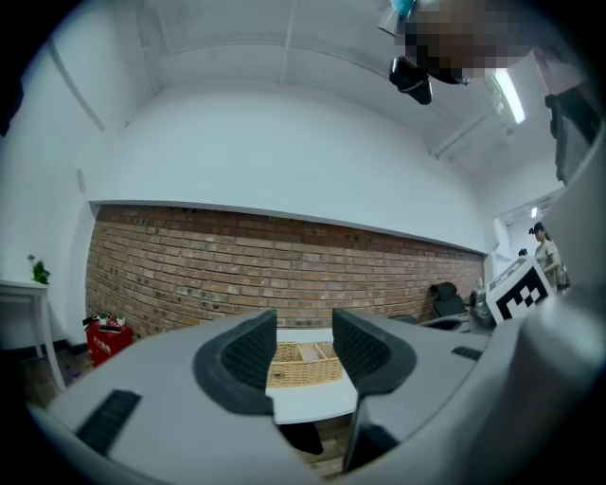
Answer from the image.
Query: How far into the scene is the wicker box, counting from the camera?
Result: 32.6 cm
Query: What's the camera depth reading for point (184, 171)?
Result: 69.3 cm
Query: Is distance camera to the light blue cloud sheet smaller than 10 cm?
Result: Not in this picture
